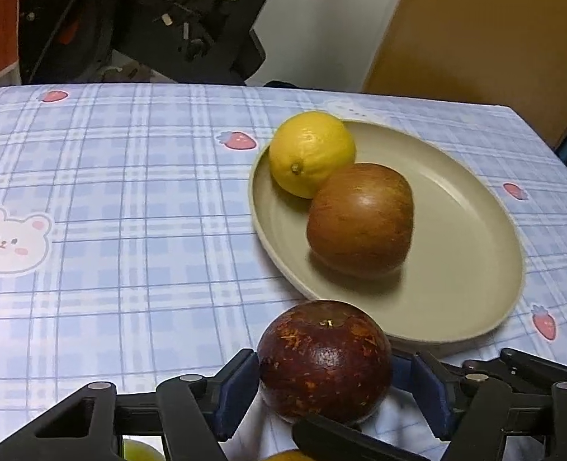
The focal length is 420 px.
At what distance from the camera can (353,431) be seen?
0.409 feet

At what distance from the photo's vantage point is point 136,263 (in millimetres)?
221

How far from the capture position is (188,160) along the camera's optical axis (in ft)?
0.941

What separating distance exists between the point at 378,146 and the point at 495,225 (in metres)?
0.110

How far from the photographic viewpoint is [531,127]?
1.731 feet

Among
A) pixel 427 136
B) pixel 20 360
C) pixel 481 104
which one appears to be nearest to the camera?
pixel 20 360

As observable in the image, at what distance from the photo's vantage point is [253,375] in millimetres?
134

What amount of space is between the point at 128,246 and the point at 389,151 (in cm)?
20.8

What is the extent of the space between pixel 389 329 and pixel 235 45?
0.830 meters

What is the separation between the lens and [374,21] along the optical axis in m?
1.040

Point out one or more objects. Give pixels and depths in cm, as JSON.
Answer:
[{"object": "beige plate", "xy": [459, 240], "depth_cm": 27.9}, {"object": "blue checked tablecloth", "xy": [90, 217], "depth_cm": 23.5}, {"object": "yellow lemon", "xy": [311, 153], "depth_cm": 23.9}, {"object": "brown-red apple", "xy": [360, 226], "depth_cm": 20.0}, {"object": "dark purple mangosteen", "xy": [325, 368], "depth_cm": 13.7}]

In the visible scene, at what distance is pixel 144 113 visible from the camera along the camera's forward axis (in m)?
0.316

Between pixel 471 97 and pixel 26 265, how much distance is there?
0.557m

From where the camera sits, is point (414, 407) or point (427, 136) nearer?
point (414, 407)

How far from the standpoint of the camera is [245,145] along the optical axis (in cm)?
31.1

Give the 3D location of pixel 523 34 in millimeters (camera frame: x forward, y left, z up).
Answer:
(440, -303, 265)

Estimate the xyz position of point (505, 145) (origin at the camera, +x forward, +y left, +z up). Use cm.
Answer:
(42.6, -25.1, 10.3)

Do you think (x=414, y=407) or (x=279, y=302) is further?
(x=279, y=302)
